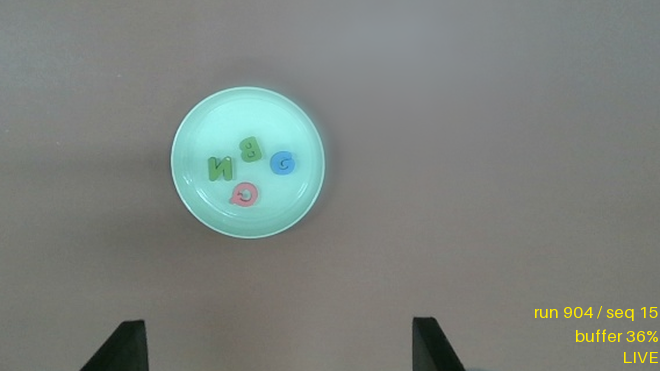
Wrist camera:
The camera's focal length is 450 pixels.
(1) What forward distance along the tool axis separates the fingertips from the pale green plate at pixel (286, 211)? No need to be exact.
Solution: 44 centimeters
